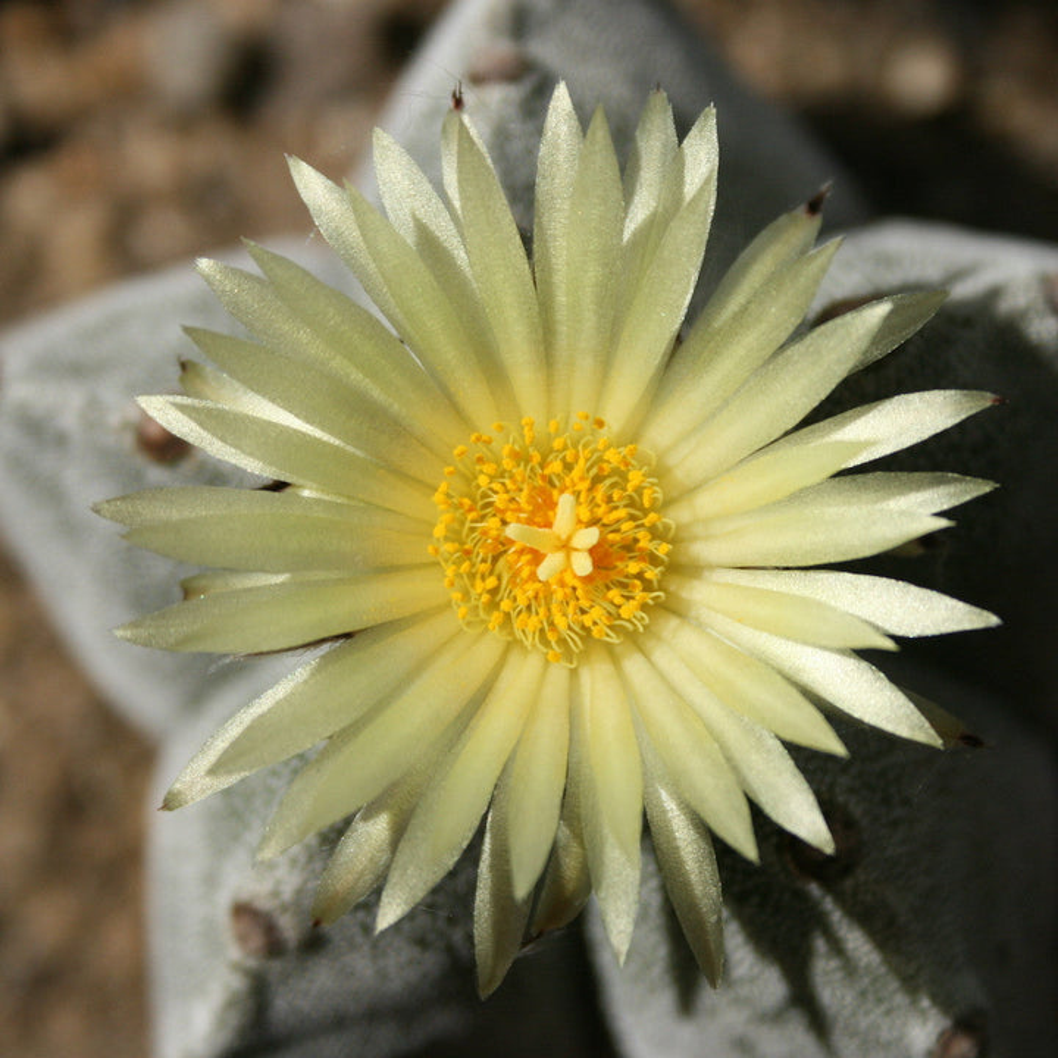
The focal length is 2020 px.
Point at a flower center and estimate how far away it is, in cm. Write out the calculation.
Pixel: (551, 535)
Endpoints: (454, 456), (648, 617)
Size in pixels = √((648 - 454)² + (617 - 456)²) = 252 px
Actual size ≈ 1.5 cm
Depth = focal length · actual size / size in pixels = 2020 · 1.5 / 252 = 12.0 cm
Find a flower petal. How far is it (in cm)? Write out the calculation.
Pixel: (268, 529)
Endpoints: (97, 509), (423, 544)
Size in pixels = √((423 - 97)² + (544 - 509)²) = 328 px
Actual size ≈ 1.7 cm
Depth = focal length · actual size / size in pixels = 2020 · 1.7 / 328 = 10.5 cm
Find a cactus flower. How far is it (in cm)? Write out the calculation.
Pixel: (548, 534)
Endpoints: (482, 989), (600, 115)
Size in pixels = √((600 - 482)² + (989 - 115)²) = 882 px
Actual size ≈ 4.8 cm
Depth = focal length · actual size / size in pixels = 2020 · 4.8 / 882 = 11.0 cm
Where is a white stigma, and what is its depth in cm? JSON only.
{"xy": [559, 541], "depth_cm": 11.8}
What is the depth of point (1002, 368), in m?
0.12
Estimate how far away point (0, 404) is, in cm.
13.6
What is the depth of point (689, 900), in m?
0.10
